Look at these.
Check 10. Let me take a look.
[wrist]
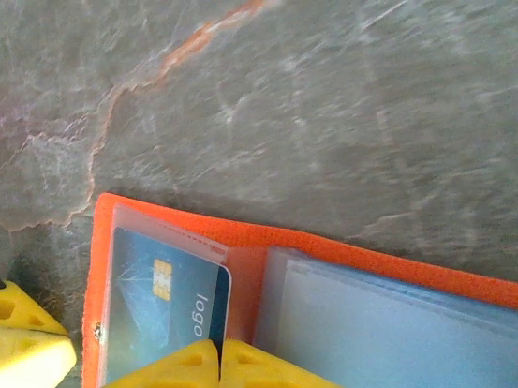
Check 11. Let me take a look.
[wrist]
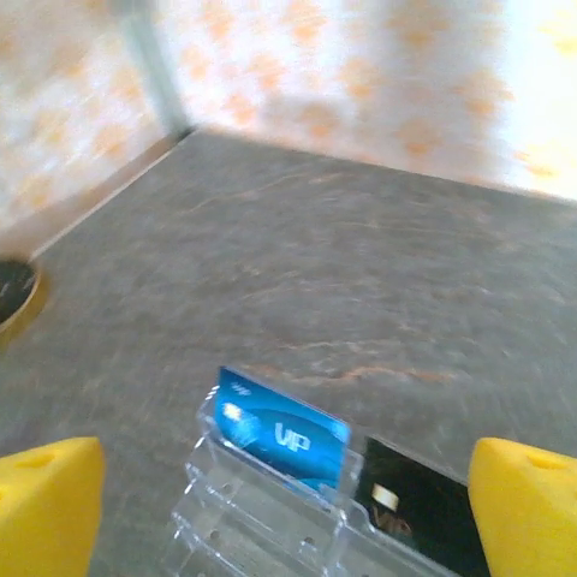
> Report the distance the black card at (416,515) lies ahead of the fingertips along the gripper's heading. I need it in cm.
I'd say 8.3 cm.
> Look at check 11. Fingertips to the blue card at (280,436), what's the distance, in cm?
approx 17.9 cm
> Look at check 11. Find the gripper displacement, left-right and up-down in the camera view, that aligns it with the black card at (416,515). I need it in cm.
It needs 6.1 cm to the right and 12.3 cm down.
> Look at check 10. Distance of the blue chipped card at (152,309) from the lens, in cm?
Around 11.2 cm.
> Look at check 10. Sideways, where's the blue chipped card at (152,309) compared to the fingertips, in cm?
Around 2.2 cm to the left.
